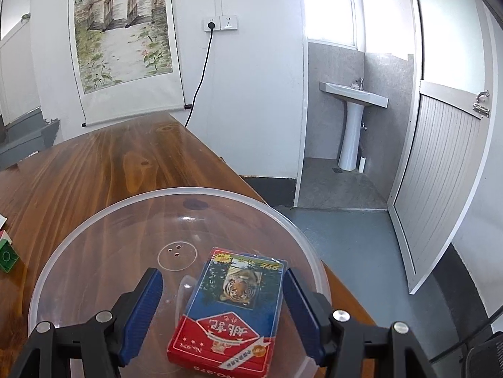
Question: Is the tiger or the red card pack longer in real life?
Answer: The red card pack.

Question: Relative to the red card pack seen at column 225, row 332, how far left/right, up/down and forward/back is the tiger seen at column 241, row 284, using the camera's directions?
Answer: 1.1 cm to the right; 2.2 cm up; 2.7 cm forward.

